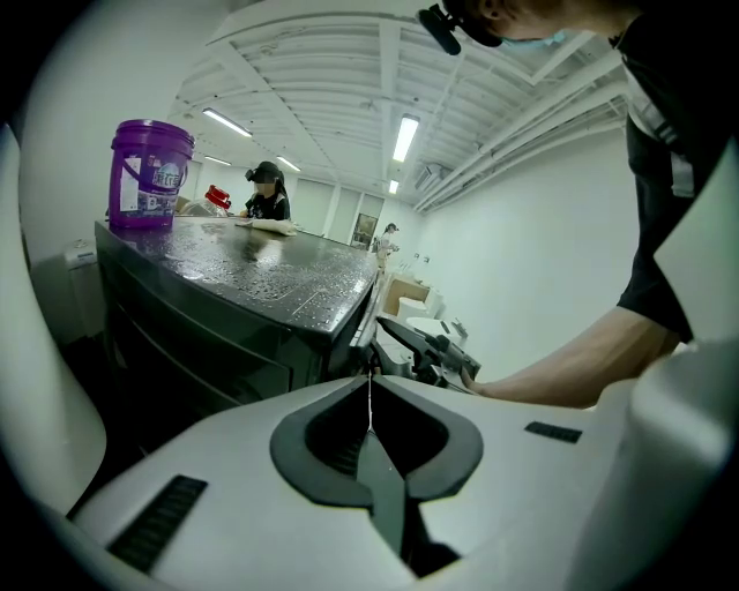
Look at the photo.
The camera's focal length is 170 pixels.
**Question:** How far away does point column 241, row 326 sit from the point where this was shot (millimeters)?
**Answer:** about 97 millimeters

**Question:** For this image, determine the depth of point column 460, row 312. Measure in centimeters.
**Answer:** about 212.9 centimeters

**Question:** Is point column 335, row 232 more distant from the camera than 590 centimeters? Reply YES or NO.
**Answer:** NO

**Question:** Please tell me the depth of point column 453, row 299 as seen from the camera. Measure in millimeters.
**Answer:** about 2392 millimeters

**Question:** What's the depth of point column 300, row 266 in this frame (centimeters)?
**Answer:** about 21.5 centimeters

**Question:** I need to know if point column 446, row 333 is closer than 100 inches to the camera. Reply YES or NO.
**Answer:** YES

